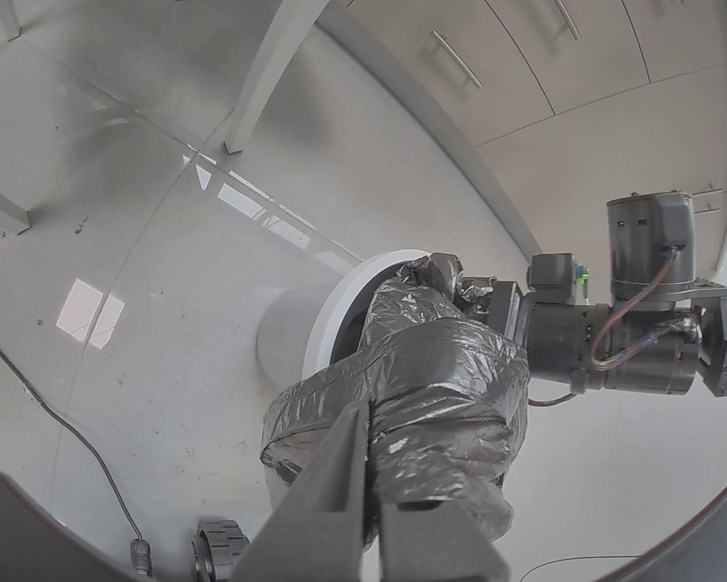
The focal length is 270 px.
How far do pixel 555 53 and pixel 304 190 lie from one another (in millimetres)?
546

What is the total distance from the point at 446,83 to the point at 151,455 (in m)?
0.861

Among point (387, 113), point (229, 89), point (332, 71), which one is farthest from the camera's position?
point (387, 113)

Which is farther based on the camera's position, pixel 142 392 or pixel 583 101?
pixel 583 101

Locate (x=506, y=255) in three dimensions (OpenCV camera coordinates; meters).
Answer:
(0.538, -0.125, 0.934)

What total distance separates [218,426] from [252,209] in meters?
0.335

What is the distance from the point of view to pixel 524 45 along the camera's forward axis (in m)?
0.331

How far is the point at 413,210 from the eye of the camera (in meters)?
0.619

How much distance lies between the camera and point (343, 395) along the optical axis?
111 mm

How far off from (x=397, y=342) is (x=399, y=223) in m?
0.512

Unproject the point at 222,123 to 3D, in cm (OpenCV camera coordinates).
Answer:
(-23.1, -26.8, 35.9)

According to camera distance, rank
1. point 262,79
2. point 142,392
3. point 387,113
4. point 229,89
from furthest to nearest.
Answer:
point 387,113 → point 229,89 → point 142,392 → point 262,79

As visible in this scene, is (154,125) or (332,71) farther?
(332,71)

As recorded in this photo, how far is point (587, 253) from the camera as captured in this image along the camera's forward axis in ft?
2.586

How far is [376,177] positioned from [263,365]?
1.423 ft

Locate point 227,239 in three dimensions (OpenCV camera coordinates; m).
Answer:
(-0.203, -0.074, 0.371)

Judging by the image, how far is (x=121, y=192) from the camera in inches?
10.89

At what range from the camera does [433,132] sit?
0.671 metres

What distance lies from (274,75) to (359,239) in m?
0.332

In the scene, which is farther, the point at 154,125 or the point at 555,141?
the point at 555,141

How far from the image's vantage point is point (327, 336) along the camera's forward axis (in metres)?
0.193

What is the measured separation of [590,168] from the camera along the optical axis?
505 millimetres

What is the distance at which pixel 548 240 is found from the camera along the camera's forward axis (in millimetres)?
822
